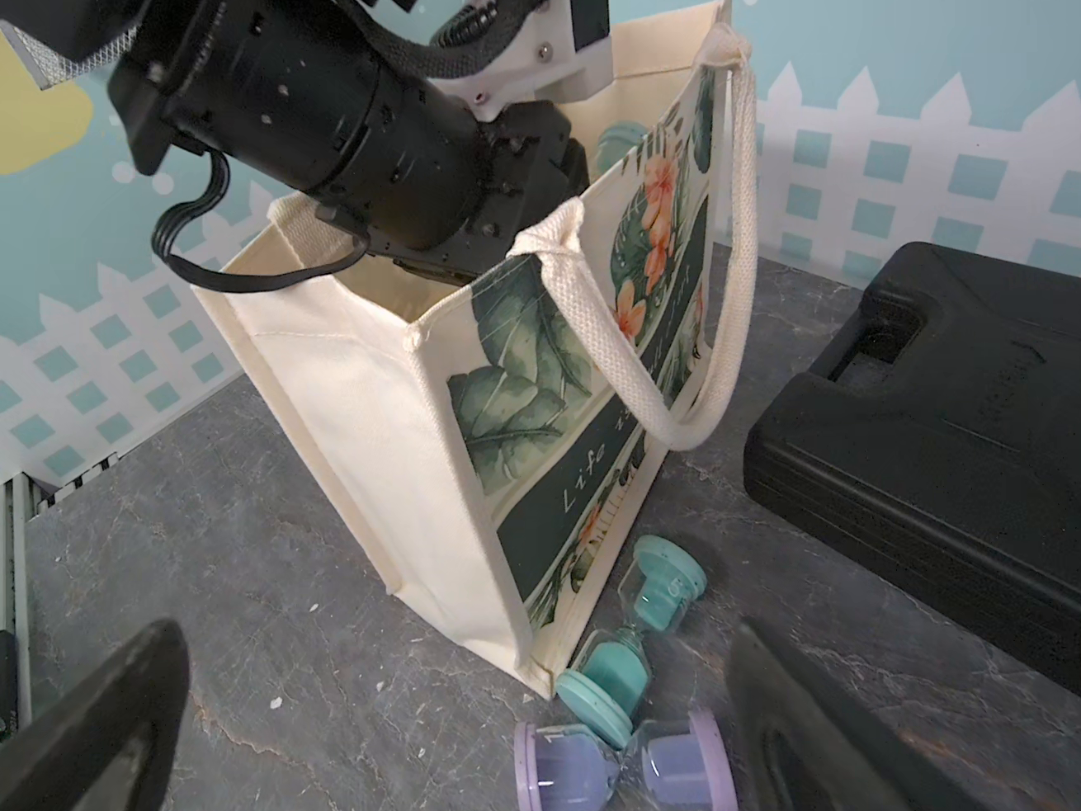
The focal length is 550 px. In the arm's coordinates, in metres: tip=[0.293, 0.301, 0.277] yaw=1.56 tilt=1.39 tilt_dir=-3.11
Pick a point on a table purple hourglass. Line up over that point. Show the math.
Table purple hourglass: at (623, 766)
Spot straight below the gripper: below the picture
Offset right in the picture ≈ 0.023 m
Offset up in the picture ≈ 0.062 m
Picture right, in the arm's axes = (cos(yaw), sin(yaw)) = (cos(1.56), sin(1.56)) = (0.011, 1.000)
Picture up, in the arm's axes = (-sin(yaw), cos(yaw)) = (-1.000, 0.011)
Move = offset right × picture right + offset up × picture up = 0.023 × (0.011, 1.000) + 0.062 × (-1.000, 0.011) = (-0.062, 0.024) m
Target = tip + move = (0.293, 0.301) + (-0.062, 0.024) = (0.231, 0.325) m
Length of the move = √((-0.062)² + 0.024²) = 0.066 m
Lined up already (within 0.02 m)? 0.066 ≥ 0.02, so no
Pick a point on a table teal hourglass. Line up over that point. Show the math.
Table teal hourglass: at (631, 641)
Spot straight below the gripper: below the picture
Offset right in the picture ≈ 0.042 m
Offset up in the picture ≈ 0.118 m
Picture right, in the arm's axes = (cos(yaw), sin(yaw)) = (cos(1.56), sin(1.56)) = (0.011, 1.000)
Picture up, in the arm's axes = (-sin(yaw), cos(yaw)) = (-1.000, 0.011)
Move = offset right × picture right + offset up × picture up = 0.042 × (0.011, 1.000) + 0.118 × (-1.000, 0.011) = (-0.118, 0.043) m
Target = tip + move = (0.293, 0.301) + (-0.118, 0.043) = (0.175, 0.344) m
Length of the move = √((-0.118)² + 0.043²) = 0.126 m
Lined up already (within 0.02 m)? 0.126 ≥ 0.02, so no
